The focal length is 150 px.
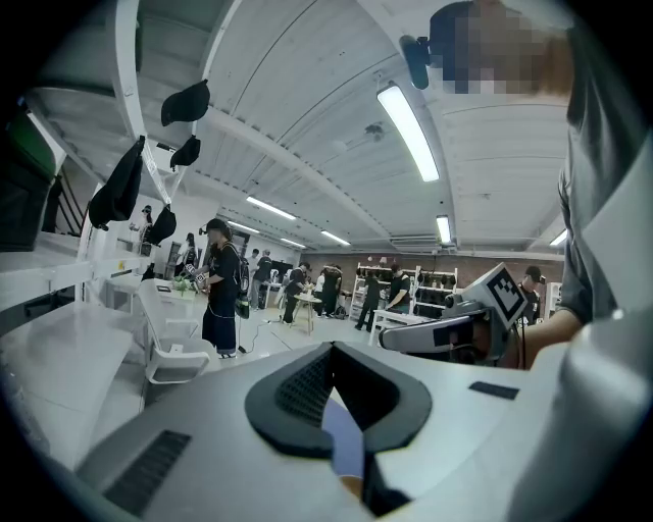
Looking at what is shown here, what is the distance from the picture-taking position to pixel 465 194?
186.7 cm

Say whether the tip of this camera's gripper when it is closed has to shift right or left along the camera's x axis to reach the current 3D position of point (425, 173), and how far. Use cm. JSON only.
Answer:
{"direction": "right", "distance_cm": 110.5}

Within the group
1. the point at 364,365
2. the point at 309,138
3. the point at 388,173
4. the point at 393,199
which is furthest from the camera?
the point at 393,199

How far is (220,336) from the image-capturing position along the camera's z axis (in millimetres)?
1413

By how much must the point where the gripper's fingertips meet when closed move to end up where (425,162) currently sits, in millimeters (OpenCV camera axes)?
(1023, -1139, 1179)

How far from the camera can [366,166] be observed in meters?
2.058

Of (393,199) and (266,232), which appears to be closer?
(393,199)

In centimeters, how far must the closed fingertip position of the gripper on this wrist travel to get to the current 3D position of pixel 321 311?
469.4

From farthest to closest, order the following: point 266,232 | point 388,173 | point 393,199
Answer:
point 266,232 → point 393,199 → point 388,173

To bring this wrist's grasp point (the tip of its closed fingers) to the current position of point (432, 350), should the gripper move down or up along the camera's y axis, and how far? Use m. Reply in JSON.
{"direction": "down", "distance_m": 0.037}

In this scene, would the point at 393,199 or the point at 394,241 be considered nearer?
the point at 393,199

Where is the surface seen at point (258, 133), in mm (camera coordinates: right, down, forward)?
(-950, -1800, 1605)

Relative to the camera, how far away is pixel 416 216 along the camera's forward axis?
9.904ft

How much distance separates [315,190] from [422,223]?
255.2 cm

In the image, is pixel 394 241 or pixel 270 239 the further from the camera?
pixel 270 239

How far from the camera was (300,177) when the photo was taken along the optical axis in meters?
2.585

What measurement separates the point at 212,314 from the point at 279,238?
3.835m

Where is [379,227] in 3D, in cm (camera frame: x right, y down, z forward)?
(133.2, -97.6, 388.3)

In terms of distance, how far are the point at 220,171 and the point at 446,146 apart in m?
3.857

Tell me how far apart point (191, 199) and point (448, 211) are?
6.278 metres

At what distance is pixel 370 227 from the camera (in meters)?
3.802

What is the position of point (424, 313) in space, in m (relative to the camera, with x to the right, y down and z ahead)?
(2.441, 1.236, 3.431)

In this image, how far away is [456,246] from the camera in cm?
336.2

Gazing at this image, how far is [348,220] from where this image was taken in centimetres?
400.2

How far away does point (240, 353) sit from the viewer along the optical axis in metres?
1.649

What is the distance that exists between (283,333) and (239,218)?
410.5 centimetres

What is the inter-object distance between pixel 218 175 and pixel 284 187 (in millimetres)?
1558
